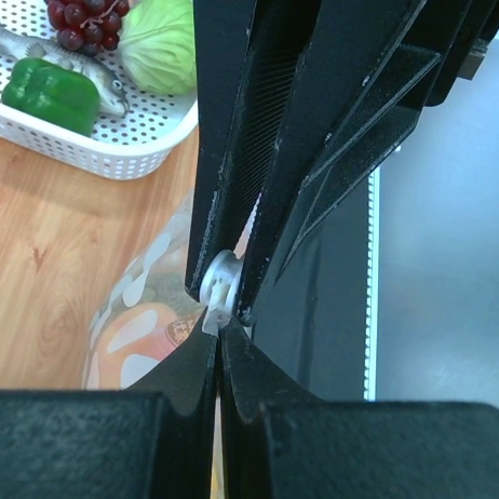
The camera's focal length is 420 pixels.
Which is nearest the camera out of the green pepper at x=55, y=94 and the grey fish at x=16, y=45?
green pepper
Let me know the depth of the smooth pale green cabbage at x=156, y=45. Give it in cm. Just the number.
41
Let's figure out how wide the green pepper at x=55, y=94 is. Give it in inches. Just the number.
2
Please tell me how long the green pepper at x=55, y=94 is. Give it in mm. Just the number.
79
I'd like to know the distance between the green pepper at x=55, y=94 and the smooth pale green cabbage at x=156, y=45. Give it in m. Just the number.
0.12
